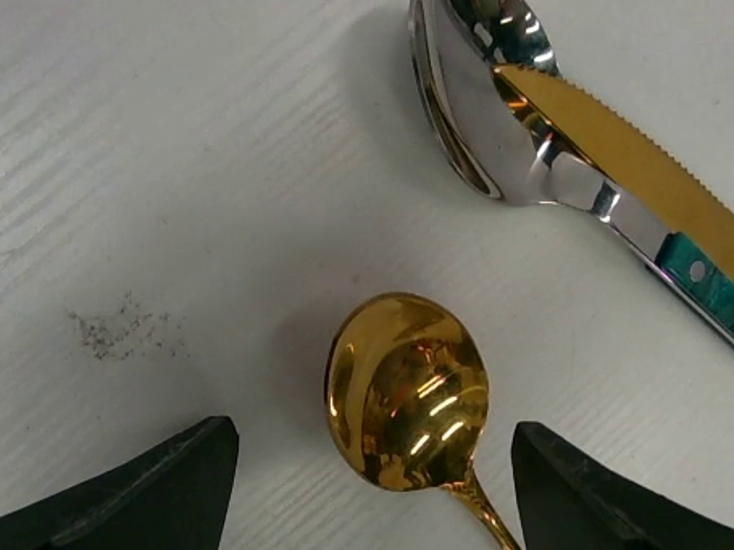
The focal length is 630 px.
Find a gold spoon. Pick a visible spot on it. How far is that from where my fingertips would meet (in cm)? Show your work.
Where the fingertips would meet: at (373, 433), depth ≈ 14.9 cm
Gold spoon: at (407, 392), depth ≈ 13.6 cm
Forward = object depth - fingertip depth = 13.6 - 14.9 = -1.3 cm
Right of the fingertips ≈ 0.8 cm
Down from the fingertips ≈ -1.0 cm
Distance = √(forward² + right² + down²) = √((-1.3)² + 0.8² + (-1.0)²) = 1.8 cm
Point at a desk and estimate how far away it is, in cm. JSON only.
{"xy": [81, 158], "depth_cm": 12.7}
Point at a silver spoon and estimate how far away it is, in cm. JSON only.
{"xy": [458, 45], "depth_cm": 12.4}
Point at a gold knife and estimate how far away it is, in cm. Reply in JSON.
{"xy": [605, 133], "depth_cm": 16.0}
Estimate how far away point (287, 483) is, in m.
0.160
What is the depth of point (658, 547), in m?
0.074
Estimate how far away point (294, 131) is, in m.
0.141
